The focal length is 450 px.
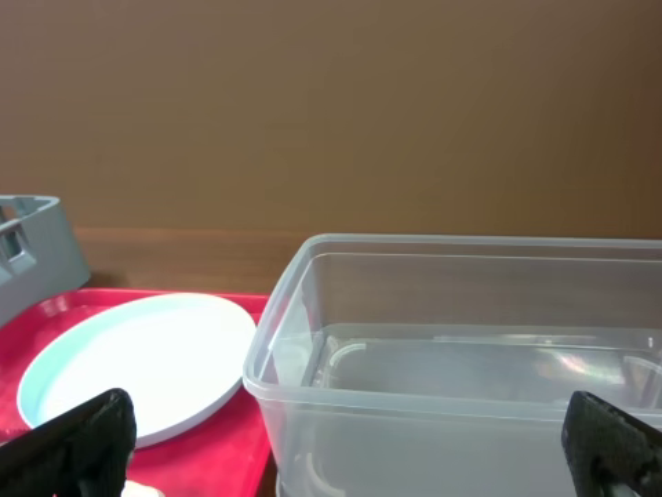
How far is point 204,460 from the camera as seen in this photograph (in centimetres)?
30.4

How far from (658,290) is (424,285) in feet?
0.62

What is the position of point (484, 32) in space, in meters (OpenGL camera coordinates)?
(0.172, 0.242, -0.490)

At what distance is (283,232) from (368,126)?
0.631ft

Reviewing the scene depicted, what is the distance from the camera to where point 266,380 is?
0.810 ft

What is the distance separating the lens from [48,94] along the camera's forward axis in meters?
0.62

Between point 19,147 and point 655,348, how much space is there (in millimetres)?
819

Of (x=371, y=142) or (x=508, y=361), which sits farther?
(x=371, y=142)

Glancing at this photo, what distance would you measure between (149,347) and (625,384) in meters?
0.40

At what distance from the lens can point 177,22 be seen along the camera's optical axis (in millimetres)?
546

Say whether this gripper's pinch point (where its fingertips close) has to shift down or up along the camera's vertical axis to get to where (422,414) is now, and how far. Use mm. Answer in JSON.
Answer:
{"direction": "down", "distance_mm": 44}

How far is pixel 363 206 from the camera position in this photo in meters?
0.61

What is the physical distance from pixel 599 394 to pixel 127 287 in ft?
1.59

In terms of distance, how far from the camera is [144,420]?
33.7 centimetres

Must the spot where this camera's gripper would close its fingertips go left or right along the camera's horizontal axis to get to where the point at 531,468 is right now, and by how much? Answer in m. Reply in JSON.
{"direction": "right", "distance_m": 0.099}

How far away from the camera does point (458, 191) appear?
0.58 m

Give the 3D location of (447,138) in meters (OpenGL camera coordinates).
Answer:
(0.145, 0.136, -0.549)

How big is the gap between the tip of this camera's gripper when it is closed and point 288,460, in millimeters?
178

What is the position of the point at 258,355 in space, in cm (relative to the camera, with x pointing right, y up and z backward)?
(-3.9, -5.9, -24.8)

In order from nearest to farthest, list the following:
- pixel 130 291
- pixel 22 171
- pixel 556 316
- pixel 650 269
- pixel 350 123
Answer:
pixel 650 269 → pixel 556 316 → pixel 130 291 → pixel 350 123 → pixel 22 171

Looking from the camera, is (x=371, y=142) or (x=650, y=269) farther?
(x=371, y=142)

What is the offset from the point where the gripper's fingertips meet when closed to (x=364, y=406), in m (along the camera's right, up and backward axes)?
(0.013, -0.041, -0.117)

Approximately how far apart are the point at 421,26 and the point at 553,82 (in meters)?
0.16

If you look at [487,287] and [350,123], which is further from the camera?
[350,123]

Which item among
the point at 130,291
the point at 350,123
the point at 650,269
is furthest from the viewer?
the point at 350,123

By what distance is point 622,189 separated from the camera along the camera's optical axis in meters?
0.54

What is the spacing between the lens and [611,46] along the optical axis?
47.4 cm
